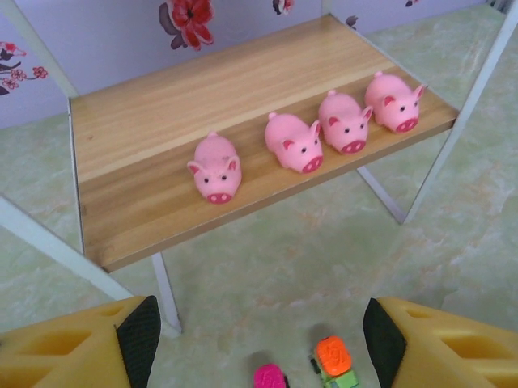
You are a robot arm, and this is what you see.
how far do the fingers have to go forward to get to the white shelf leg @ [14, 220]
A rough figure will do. 5 centimetres.
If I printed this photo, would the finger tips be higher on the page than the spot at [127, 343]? Yes.
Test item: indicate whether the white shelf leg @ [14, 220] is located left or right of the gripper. Left.
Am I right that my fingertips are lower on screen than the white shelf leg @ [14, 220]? Yes.
